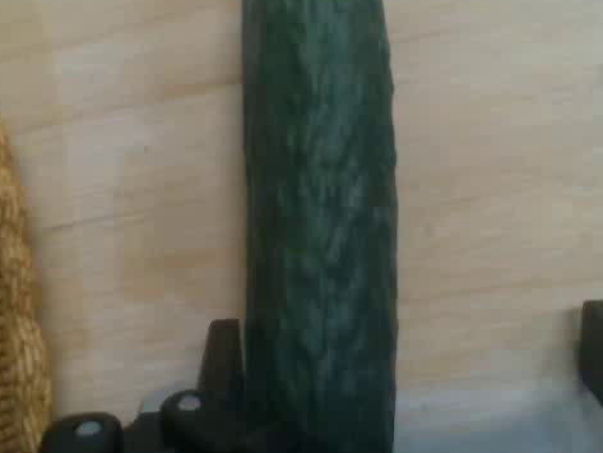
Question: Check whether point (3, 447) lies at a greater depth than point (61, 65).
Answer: No

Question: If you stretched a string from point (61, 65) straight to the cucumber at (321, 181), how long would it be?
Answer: 10.9 centimetres

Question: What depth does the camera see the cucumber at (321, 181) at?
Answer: 17.2 centimetres

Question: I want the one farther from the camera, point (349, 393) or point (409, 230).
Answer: Point (409, 230)

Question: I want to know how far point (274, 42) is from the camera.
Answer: 18.0 centimetres

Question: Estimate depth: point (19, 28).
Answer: 24.0 centimetres

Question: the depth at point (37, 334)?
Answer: 19.4 centimetres

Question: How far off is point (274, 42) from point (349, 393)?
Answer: 8.2 centimetres

